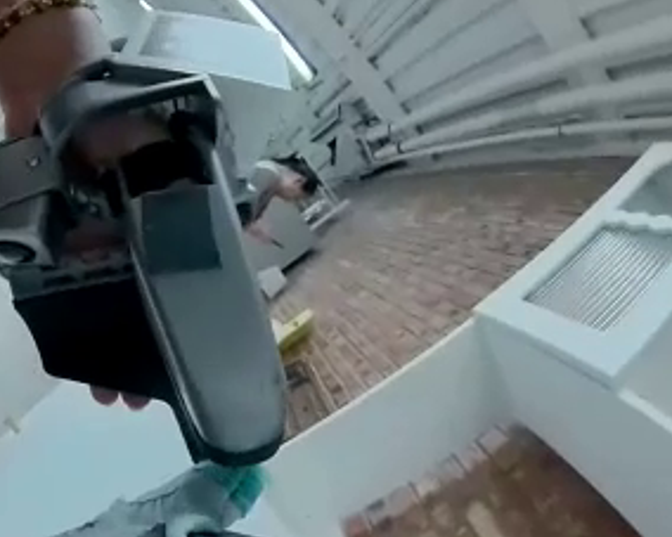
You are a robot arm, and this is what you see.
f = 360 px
Q: Depth-wise, how much farther is the surface at (x=415, y=225) than the surface at (x=493, y=382)?
A: Around 1.47 m.
Q: Depth-wise, how much farther is the surface at (x=306, y=95) than the surface at (x=147, y=455)?
A: Around 4.09 m.
Q: Depth-wise, how much farther is the surface at (x=438, y=117) than the surface at (x=453, y=320)?
A: Around 1.36 m.
Q: Need depth of the surface at (x=453, y=86) from the camera.
A: Around 2.71 m.
Q: Please estimate how far the surface at (x=438, y=117) lies from the surface at (x=147, y=455).
A: Around 2.75 m.
